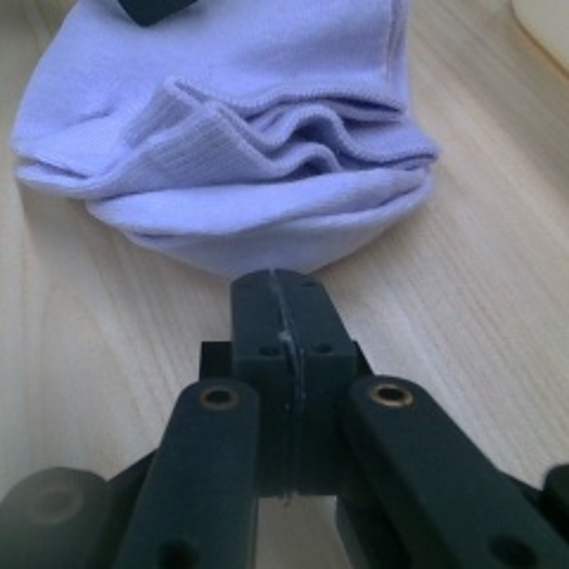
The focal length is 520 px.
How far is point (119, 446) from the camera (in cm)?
10.6
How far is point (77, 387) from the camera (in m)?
0.112
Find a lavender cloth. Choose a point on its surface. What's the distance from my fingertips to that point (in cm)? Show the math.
Where the fingertips would meet: pixel (267, 314), depth ≈ 11.2 cm
Lavender cloth: pixel (214, 122), depth ≈ 8.9 cm
Ahead = object depth - fingertip depth = 8.9 - 11.2 = -2.3 cm
Right of the fingertips ≈ -1.1 cm
Down from the fingertips ≈ -3.5 cm
Straight-line distance = √(ahead² + right² + down²) = √((-2.3)² + (-1.1)² + (-3.5)²) = 4.3 cm
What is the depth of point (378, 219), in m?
0.098
